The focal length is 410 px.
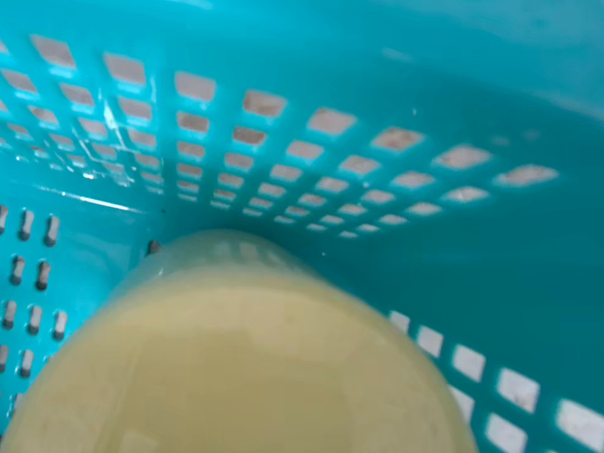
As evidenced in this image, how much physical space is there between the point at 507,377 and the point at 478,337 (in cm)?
1.0

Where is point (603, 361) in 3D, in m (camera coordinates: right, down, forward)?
(0.056, 0.024, 0.094)

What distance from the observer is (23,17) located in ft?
0.155

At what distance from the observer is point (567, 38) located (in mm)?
50

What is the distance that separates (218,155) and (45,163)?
68 mm

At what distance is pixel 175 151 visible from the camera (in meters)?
0.087

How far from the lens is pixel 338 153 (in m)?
0.076

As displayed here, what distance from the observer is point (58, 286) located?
132mm

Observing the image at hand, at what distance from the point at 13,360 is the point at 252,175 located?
4.38 inches

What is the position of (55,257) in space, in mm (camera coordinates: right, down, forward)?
(-86, 10, 131)

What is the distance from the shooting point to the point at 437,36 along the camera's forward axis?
4.8cm

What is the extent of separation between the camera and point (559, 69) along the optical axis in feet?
0.168

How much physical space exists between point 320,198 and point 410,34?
0.062 meters

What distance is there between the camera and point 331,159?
0.079 meters

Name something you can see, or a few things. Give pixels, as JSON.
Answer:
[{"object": "pale yellow tea canister", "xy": [235, 395]}]
